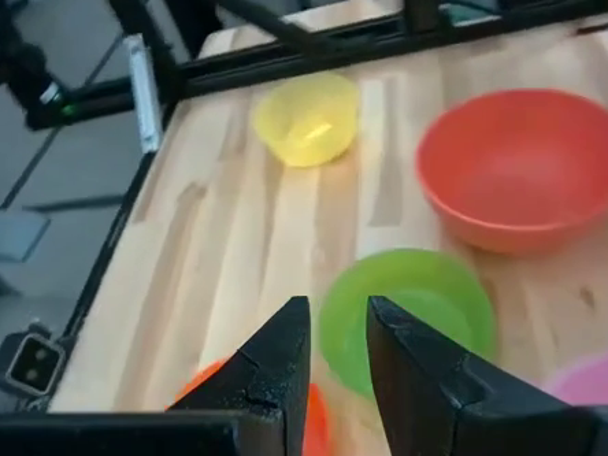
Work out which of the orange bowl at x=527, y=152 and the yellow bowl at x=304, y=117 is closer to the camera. the orange bowl
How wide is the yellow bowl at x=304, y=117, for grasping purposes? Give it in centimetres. approx. 12 centimetres
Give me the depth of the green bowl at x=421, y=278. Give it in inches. approx. 14 inches
